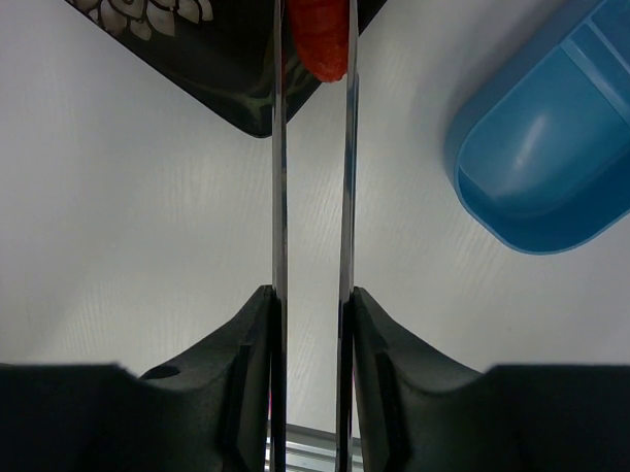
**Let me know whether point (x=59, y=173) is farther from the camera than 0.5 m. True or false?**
false

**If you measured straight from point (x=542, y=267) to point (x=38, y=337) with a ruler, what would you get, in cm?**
roughly 42 cm

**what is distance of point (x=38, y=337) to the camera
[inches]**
roughly 14 in

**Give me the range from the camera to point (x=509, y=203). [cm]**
roughly 26 cm

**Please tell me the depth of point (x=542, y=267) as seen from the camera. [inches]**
roughly 11 in

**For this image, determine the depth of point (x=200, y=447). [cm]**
roughly 6 cm

